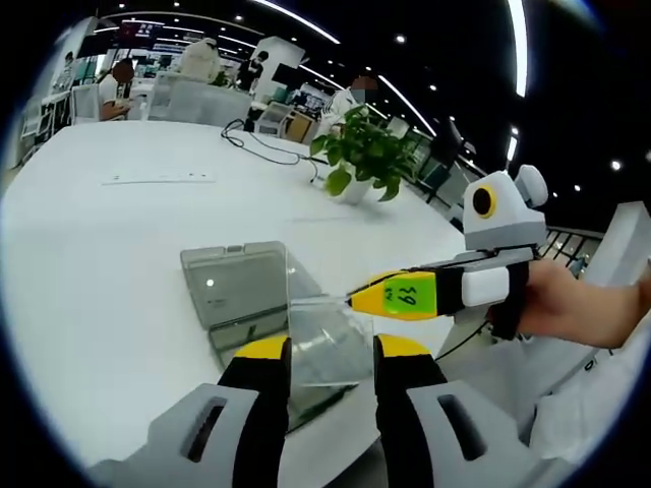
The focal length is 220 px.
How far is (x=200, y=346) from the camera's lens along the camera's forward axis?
17.8cm

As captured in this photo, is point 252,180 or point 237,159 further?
point 237,159

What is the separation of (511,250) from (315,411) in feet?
0.718

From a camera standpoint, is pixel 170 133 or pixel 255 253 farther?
pixel 170 133

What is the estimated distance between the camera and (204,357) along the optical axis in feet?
0.561

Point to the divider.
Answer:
(328, 341)

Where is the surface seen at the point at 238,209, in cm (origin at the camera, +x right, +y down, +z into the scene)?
(-18.4, -6.6, 40.0)

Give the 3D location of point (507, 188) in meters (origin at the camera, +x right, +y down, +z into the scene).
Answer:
(0.137, -0.042, 0.120)

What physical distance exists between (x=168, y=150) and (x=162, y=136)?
15.9cm

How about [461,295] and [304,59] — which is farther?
[304,59]

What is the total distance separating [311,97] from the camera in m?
4.433

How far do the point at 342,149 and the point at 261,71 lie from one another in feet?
11.932

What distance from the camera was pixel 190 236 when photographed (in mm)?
287

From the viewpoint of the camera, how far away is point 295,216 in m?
0.482

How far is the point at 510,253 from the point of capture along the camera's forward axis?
110 millimetres

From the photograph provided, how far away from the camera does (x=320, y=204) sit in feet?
1.954

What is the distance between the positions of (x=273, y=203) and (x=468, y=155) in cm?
566.9

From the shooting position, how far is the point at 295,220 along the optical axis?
0.466 metres
